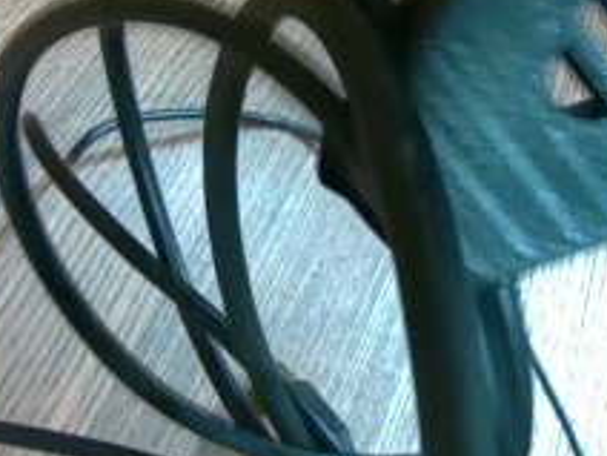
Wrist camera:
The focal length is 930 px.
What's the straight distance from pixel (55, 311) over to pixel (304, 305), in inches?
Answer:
~3.1 in.
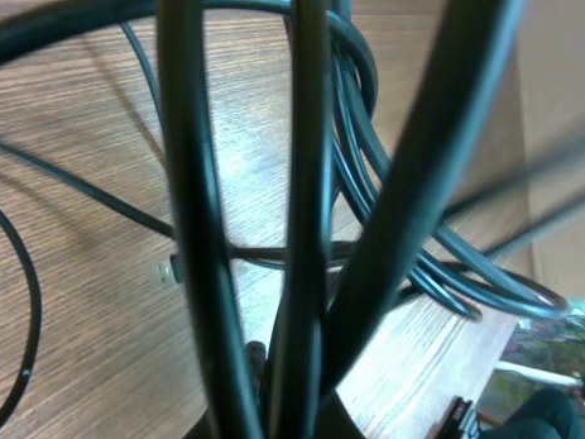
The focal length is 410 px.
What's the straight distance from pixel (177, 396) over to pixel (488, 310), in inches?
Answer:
~21.0 in.
